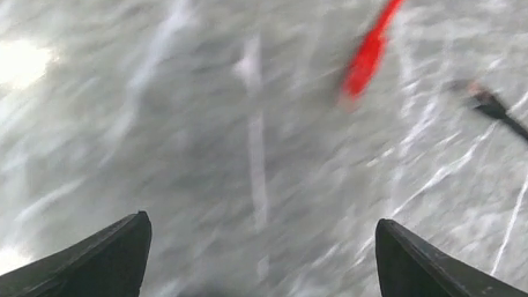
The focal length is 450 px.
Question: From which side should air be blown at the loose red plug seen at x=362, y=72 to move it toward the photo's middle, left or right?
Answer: right

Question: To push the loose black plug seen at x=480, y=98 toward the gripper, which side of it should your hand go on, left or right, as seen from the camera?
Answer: right

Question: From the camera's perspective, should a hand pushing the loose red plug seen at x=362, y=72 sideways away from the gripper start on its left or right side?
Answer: left

